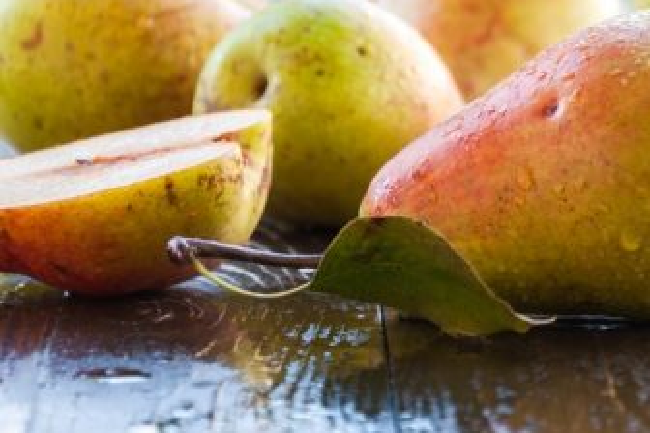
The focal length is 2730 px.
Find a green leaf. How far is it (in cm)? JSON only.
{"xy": [414, 277], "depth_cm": 56.4}
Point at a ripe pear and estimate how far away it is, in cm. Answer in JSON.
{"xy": [614, 171], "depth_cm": 56.6}
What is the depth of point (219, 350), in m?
0.562
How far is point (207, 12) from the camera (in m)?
0.711
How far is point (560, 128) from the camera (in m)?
0.574
